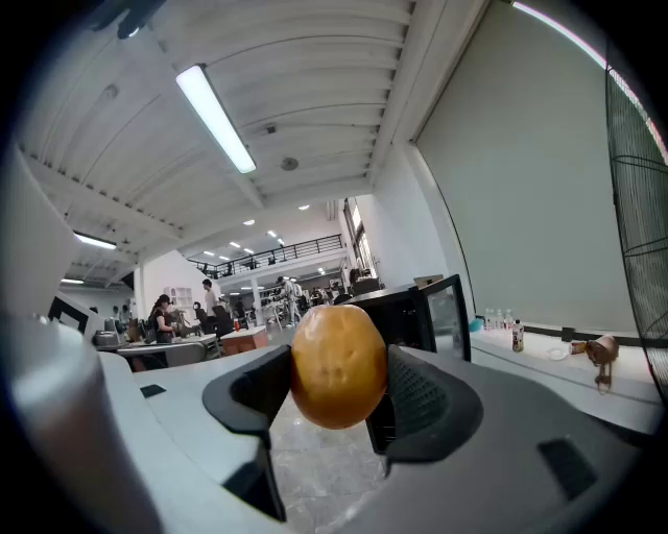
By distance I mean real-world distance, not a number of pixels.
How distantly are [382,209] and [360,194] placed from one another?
0.57 meters

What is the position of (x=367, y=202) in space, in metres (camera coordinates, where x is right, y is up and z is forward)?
(0.707, 1.475, 3.395)

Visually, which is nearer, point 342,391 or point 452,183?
point 342,391

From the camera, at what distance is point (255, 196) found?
229.2cm

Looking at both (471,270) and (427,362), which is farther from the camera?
(471,270)

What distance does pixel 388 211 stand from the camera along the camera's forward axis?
2516 millimetres

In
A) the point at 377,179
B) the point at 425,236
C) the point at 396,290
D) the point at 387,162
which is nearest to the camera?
the point at 396,290

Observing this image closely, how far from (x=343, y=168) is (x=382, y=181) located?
0.73m

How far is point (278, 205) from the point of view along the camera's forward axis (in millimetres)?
2680

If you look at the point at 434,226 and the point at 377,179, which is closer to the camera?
the point at 434,226

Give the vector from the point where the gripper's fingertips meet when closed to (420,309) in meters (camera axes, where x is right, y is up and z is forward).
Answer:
(0.360, -0.124, 0.505)

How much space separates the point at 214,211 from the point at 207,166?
3.793 feet

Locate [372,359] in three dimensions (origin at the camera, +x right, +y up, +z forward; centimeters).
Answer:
(2.1, -5.4, 8.4)

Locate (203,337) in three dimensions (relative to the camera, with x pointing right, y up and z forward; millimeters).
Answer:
(-2561, -1338, 2332)

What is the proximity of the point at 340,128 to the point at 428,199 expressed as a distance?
4.835ft

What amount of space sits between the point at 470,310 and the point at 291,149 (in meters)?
2.98

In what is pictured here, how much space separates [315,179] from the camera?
2.65 meters

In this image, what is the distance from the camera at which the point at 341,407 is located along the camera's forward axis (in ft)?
0.24

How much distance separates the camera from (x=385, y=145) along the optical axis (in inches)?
73.94

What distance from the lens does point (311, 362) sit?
0.267 feet

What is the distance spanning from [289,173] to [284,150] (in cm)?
48.8

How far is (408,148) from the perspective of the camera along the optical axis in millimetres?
1671

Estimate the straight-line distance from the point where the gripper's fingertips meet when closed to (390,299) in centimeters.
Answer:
66.3

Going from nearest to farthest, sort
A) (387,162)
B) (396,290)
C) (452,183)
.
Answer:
(396,290) < (452,183) < (387,162)

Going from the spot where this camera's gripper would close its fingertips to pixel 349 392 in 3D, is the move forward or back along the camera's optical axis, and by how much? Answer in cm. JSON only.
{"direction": "back", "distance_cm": 3.3}

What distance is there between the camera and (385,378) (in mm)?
86

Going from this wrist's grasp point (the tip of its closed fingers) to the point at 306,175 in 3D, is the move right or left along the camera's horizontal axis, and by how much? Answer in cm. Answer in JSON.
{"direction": "left", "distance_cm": 51.9}
